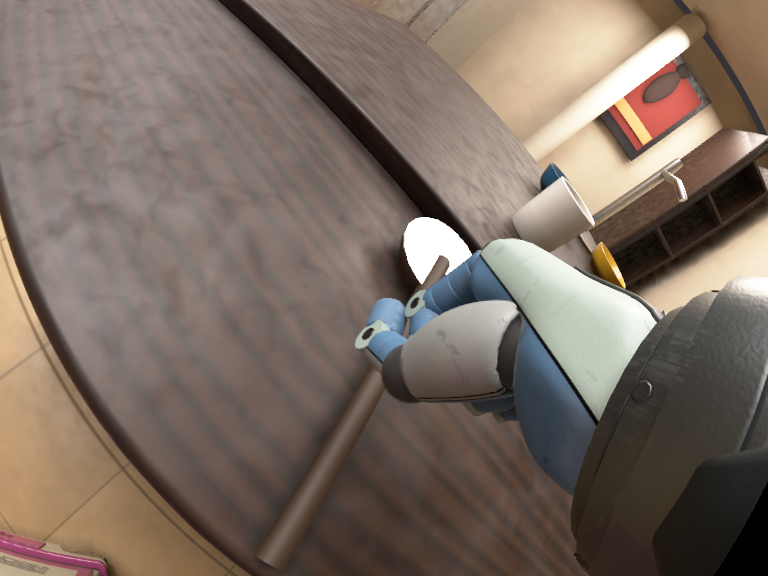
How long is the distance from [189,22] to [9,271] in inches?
38.32

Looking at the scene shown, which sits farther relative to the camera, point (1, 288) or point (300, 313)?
point (1, 288)

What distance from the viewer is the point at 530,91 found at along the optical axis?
8.386 feet

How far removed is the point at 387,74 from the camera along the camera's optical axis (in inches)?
18.04

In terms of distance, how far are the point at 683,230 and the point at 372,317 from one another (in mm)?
2795

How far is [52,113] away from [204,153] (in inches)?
5.13

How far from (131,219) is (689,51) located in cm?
366.7

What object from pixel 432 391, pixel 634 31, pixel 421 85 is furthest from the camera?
pixel 634 31

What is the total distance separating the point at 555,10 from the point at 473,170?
306.6cm

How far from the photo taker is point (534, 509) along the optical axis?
258mm

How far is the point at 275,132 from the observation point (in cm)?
27.9

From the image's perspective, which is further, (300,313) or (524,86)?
(524,86)

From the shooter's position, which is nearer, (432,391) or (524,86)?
(432,391)

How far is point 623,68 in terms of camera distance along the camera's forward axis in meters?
1.82

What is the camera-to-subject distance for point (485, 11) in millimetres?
1587

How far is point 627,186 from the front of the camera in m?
2.50

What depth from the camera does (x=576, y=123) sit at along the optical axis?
223.3 cm

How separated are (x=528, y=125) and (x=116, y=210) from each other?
3.28m

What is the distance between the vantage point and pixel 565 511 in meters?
0.28

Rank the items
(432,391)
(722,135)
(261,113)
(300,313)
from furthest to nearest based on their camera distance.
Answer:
(722,135), (261,113), (300,313), (432,391)

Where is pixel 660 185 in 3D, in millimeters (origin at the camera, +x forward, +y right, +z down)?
(2000, 2143, -794)

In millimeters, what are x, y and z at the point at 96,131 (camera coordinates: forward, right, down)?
(163, -198, -108)

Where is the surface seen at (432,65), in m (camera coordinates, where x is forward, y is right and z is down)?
(0.709, 0.117, -0.535)
